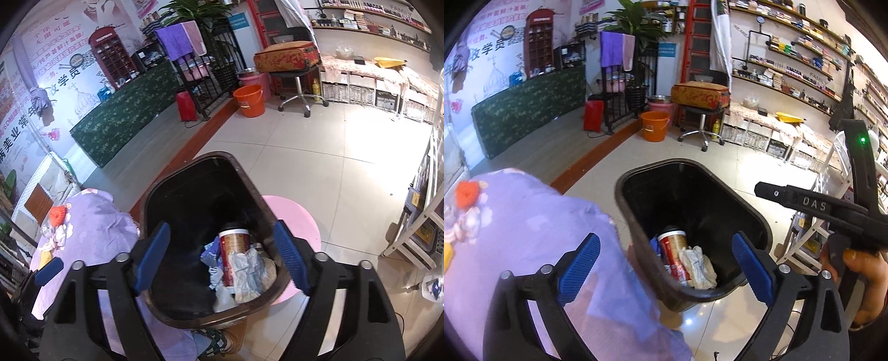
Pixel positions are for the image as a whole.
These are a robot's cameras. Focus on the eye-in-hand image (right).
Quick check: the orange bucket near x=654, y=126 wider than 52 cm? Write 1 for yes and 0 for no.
0

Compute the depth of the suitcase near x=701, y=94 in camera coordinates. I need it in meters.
About 1.29 m

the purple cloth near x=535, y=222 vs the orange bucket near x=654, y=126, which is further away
The orange bucket

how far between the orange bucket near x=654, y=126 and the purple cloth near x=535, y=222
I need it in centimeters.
About 152 cm

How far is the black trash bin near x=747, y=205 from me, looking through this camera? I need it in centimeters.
About 29 cm

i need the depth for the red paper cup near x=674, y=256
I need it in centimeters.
About 41 cm

